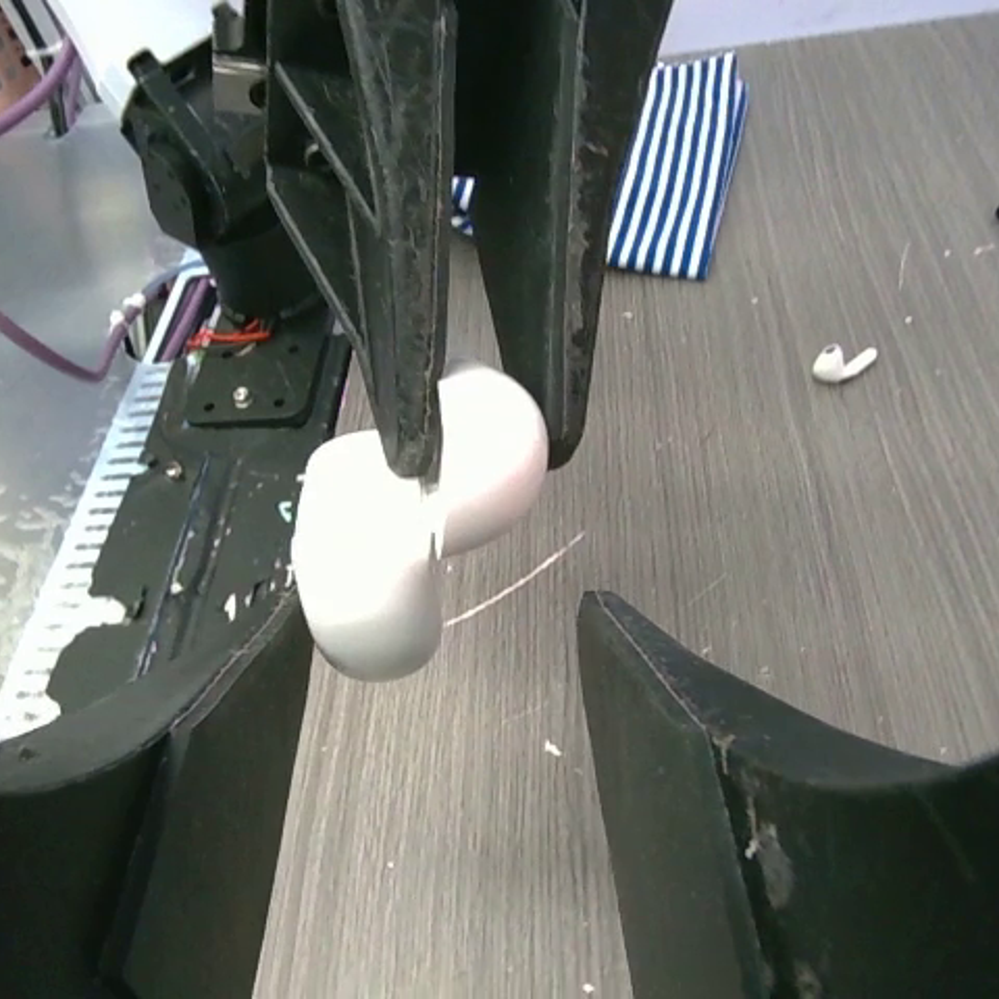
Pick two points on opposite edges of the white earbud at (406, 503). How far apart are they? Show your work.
Actual size: about 4.8 cm
Edges: (316, 640), (494, 371)
Size in the image = sqrt((494 - 316)^2 + (640 - 371)^2) = 323 px
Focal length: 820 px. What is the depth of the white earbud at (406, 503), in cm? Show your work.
Distance from the camera = focal length * actual size / size in the image = 820 * 4.8 / 323 = 12.2 cm
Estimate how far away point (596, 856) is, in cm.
28.1
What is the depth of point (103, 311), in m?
0.524
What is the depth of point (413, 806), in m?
0.302
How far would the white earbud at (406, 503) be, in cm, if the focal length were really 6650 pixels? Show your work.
Distance from the camera = focal length * actual size / size in the image = 6650 * 4.8 / 323 = 98.8 cm
